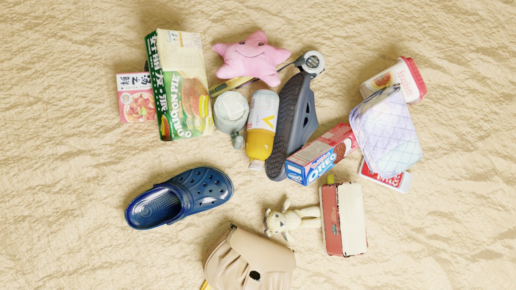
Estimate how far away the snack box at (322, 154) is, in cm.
85.1
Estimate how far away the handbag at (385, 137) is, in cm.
85.7
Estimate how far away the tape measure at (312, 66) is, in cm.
93.7
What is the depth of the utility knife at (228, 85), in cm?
92.0
